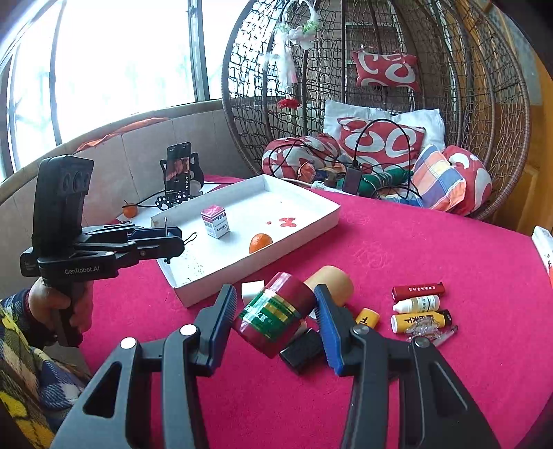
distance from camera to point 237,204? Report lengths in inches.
19.2 inches.
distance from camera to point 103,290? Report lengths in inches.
11.1 inches.
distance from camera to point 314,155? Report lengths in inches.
25.3 inches.
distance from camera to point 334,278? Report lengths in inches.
8.5 inches.
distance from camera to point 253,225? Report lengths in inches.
16.1 inches.
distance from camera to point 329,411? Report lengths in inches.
5.4 inches.
